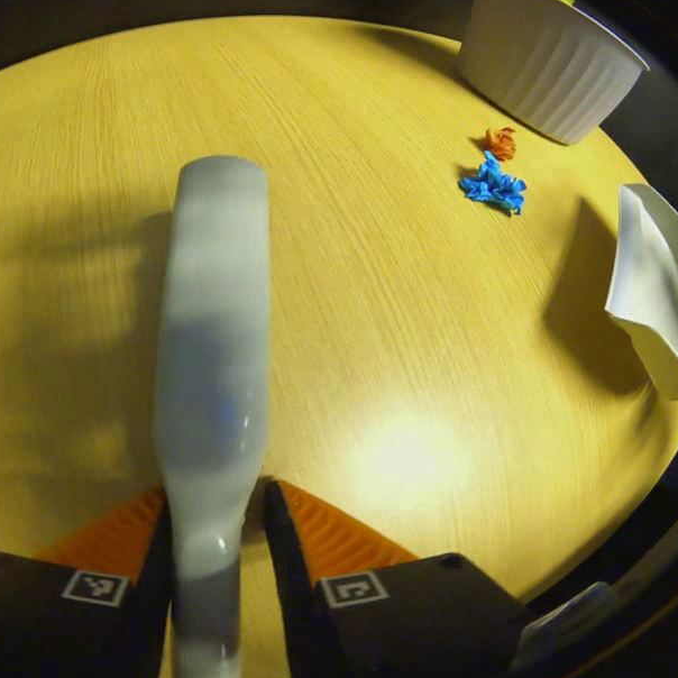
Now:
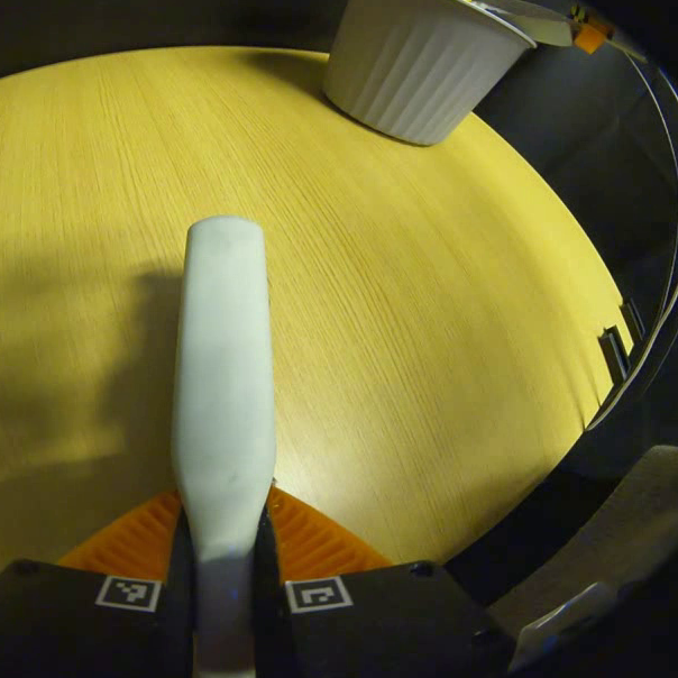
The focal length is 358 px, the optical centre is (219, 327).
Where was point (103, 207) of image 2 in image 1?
[296, 195]
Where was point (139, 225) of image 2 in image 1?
[350, 223]
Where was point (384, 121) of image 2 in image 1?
[536, 116]
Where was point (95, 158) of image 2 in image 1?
[261, 131]
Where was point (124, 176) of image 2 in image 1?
[308, 157]
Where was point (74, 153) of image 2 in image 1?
[229, 122]
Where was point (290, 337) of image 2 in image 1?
[516, 369]
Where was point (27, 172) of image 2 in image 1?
[169, 143]
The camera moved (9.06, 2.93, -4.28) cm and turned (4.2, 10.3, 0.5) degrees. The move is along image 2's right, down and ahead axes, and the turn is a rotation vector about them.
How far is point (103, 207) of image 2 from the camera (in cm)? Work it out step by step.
In image 1: (296, 195)
Lens distortion: too large to triangulate
Depth ≈ 23.4 cm
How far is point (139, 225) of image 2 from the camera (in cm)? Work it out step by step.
In image 1: (350, 223)
Lens distortion: too large to triangulate
Depth ≈ 23.1 cm
